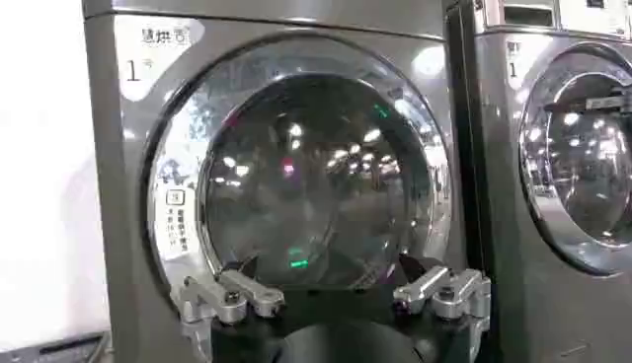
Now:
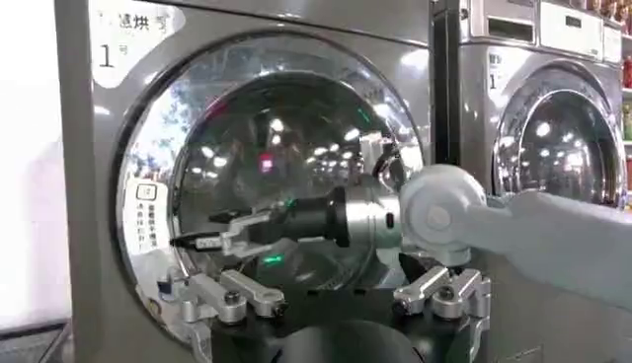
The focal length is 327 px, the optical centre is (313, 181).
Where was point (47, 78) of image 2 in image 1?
[78, 102]
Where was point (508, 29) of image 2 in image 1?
[525, 15]
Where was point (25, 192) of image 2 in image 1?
[61, 211]
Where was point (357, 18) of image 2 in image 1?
[370, 17]
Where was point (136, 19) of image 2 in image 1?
[158, 33]
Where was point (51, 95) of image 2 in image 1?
[81, 118]
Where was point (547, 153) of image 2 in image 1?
[577, 142]
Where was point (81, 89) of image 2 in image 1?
[111, 103]
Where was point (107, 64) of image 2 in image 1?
[133, 78]
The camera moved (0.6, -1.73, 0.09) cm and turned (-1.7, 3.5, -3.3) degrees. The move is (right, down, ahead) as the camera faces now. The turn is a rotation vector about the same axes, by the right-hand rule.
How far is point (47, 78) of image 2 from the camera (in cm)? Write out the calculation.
In image 1: (78, 102)
Lens distortion: small
Without the rotation = (78, 102) rotated by (1.7, -3.5, 3.3) degrees = (50, 73)
Parallax in y = 73 - 78 = -5 px, too small to triangulate
Depth by eye: about 114.9 cm
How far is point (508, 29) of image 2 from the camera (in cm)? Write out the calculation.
In image 1: (525, 15)
Lens distortion: small
Without the rotation = (525, 15) rotated by (1.7, -3.5, 3.3) degrees = (510, 21)
Parallax in y = 21 - 29 = -8 px, too small to triangulate
Depth by eye: about 74.4 cm
